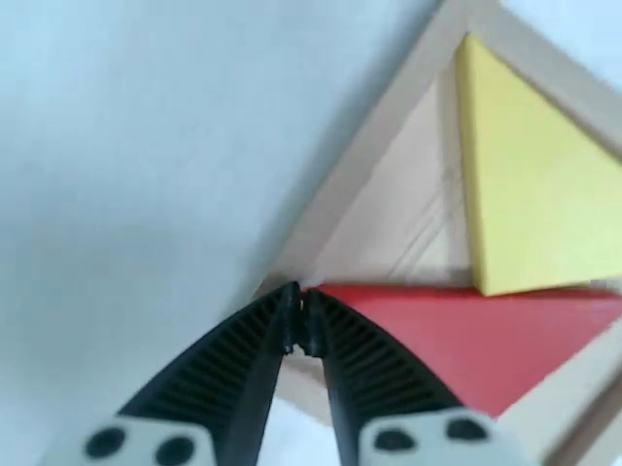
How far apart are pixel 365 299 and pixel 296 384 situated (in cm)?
3.9

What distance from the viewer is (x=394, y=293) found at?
5.82 inches

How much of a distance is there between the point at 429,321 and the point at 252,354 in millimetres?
69

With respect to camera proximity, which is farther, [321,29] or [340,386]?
[321,29]

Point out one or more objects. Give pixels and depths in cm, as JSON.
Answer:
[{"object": "yellow triangle", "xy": [530, 208], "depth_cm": 14.4}, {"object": "red triangle", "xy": [457, 335], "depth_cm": 14.6}]

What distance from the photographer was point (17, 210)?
144 millimetres

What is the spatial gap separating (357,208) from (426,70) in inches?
1.86

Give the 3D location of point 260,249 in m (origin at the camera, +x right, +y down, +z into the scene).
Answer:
(-0.015, 0.008, 0.147)

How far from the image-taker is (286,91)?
138 mm

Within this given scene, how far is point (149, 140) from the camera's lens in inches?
5.46

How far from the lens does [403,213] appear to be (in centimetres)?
14.9

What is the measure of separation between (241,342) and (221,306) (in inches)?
1.88

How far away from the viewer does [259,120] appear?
139mm

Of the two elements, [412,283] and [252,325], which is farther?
[412,283]

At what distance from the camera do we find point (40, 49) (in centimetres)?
13.3

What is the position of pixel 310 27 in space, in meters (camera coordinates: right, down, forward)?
(0.002, -0.061, 0.135)

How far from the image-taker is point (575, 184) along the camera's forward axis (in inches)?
5.67

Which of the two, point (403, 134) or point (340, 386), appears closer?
point (340, 386)
